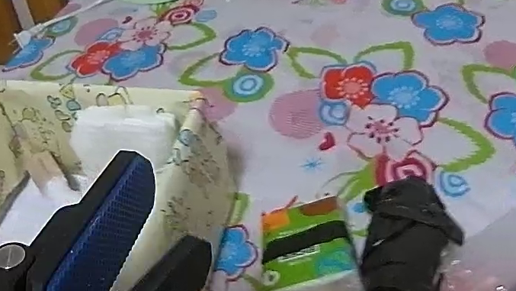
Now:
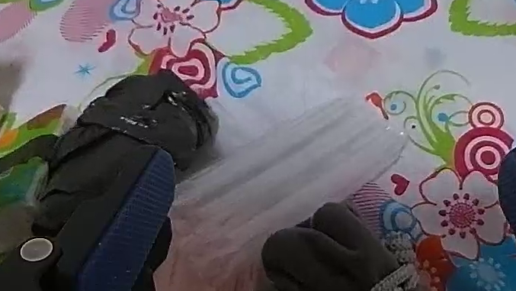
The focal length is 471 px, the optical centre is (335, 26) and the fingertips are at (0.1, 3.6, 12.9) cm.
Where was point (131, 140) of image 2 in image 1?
[431, 228]
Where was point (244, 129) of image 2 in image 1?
[470, 221]
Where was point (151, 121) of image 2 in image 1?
[432, 215]
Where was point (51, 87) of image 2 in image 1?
[280, 176]
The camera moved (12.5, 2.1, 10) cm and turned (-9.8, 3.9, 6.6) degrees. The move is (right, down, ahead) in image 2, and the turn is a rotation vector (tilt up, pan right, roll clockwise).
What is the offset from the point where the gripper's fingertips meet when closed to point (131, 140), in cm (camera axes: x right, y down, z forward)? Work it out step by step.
Match in image 1: (431, 228)
Lens distortion: too large to triangulate
Estimated depth ≈ 16.5 cm
Right of the camera ≈ -7.8 cm
Down from the camera ≈ 4.4 cm
From the fingertips = (right, down, depth) - fingertips = (-7.8, 4.4, 16.5) - (0.1, 3.6, 12.9) = (-7.9, 0.8, 3.6) cm
Would the fingertips close on that exact spot? no
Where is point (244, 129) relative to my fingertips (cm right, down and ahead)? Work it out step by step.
Match in image 1: (470, 221)
Lens distortion: too large to triangulate
Estimated depth ≈ 22.4 cm
Right of the camera = (x - centre x) · depth / focal length = (244 - 335) · 22.4 / 471 = -4.3 cm
Down from the camera = (y - centre y) · depth / focal length = (129 - 26) · 22.4 / 471 = 4.9 cm
From the fingertips = (right, down, depth) - fingertips = (-4.3, 4.9, 22.4) - (0.1, 3.6, 12.9) = (-4.4, 1.3, 9.5) cm
Would the fingertips close on that exact spot? no
